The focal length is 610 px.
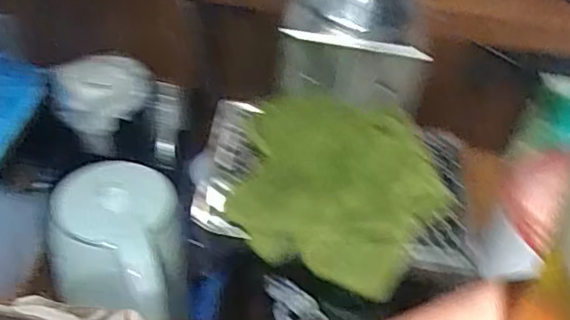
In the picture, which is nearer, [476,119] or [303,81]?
[303,81]

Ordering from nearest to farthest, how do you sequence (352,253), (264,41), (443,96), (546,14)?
(352,253) → (546,14) → (264,41) → (443,96)

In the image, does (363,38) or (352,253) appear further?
(363,38)

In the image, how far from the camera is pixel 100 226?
66.6cm

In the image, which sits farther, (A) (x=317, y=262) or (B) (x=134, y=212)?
(B) (x=134, y=212)

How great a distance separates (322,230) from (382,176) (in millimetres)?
71

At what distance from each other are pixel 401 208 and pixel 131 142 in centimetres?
51.9

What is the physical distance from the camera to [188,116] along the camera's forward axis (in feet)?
2.995

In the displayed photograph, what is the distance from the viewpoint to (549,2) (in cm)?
64.2

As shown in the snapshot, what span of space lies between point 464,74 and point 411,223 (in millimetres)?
445

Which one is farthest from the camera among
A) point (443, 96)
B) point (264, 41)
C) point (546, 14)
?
point (443, 96)

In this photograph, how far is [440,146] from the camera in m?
0.576

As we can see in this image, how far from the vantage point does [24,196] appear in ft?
2.489

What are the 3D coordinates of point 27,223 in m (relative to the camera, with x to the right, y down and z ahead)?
(-0.313, 0.078, 0.740)

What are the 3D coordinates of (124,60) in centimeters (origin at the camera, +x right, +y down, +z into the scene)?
(-24.5, -15.1, 92.4)

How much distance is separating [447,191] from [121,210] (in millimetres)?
364

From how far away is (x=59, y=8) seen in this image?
783 mm

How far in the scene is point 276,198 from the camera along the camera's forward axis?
19.37 inches

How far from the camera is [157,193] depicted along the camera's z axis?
71.5 centimetres

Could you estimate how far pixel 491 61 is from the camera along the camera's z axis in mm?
855

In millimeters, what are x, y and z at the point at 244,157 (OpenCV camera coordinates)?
(-37, -3, 556)

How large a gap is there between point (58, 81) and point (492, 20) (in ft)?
1.952

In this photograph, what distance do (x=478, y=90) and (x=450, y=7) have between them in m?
0.307
